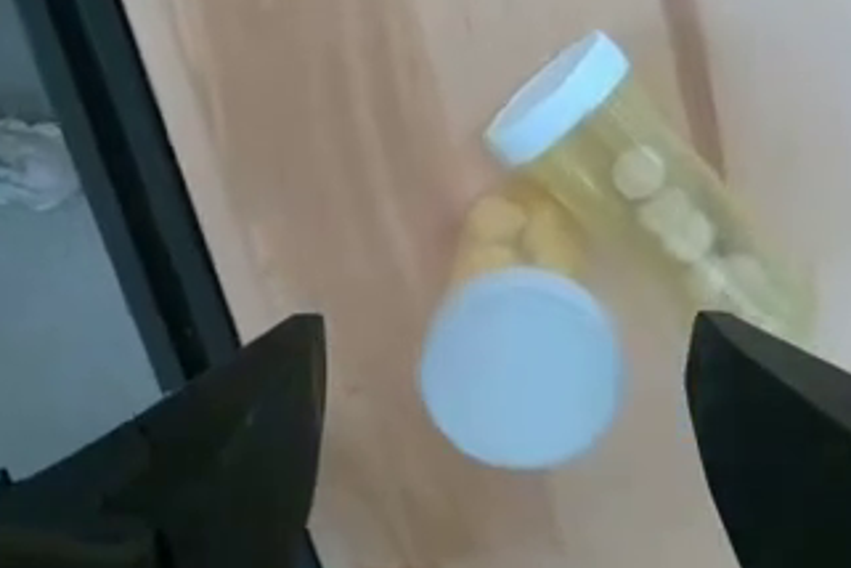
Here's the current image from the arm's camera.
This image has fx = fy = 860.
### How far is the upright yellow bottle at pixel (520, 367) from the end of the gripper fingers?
3 millimetres

